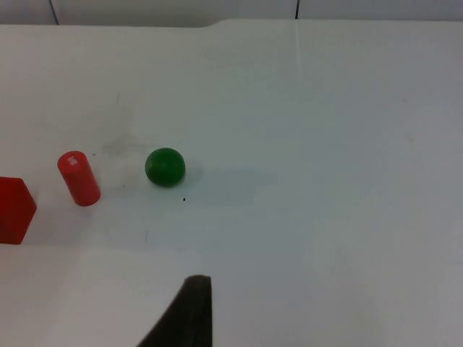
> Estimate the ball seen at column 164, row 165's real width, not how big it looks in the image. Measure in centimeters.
4.4 cm.
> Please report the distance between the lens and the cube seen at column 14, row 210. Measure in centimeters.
43.1 cm.
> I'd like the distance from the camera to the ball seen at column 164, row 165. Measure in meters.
0.474 m.
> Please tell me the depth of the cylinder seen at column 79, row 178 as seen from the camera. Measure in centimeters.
44.5 cm.
